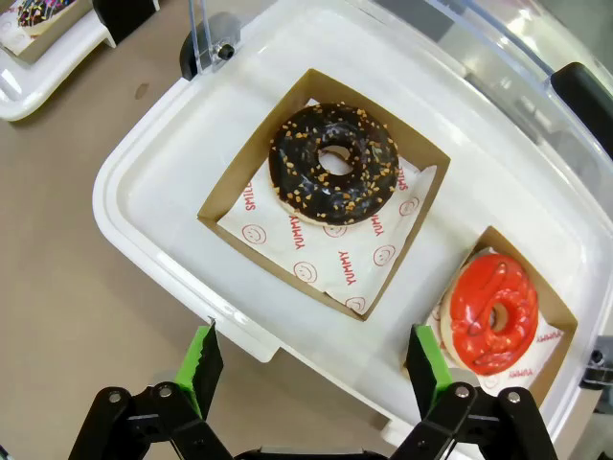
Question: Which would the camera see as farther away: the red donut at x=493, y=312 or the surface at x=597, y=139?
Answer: red donut at x=493, y=312

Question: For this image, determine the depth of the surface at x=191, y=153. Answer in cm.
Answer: 24

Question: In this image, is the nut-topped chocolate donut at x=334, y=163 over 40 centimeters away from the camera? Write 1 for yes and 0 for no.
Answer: 0

